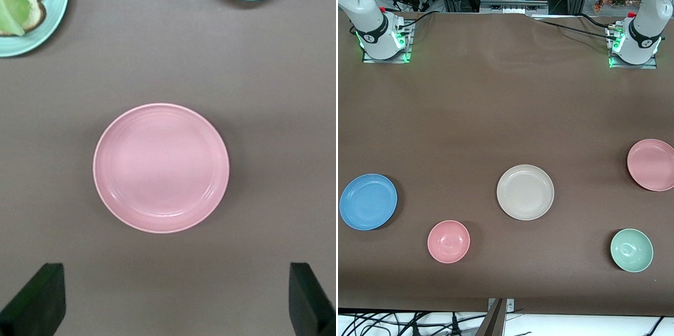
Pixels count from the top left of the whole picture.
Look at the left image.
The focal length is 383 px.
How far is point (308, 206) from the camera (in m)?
0.60
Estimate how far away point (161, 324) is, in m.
0.63
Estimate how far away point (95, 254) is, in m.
0.60
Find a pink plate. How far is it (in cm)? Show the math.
Pixel: (161, 168)
Edge pixels: (93, 168), (229, 168)
Size in pixels = 229 - 93 = 136 px
Physical size ≈ 19.7 cm
Distance = focal length * physical size / size in pixels = 383 * 19.7 / 136 = 55.5 cm
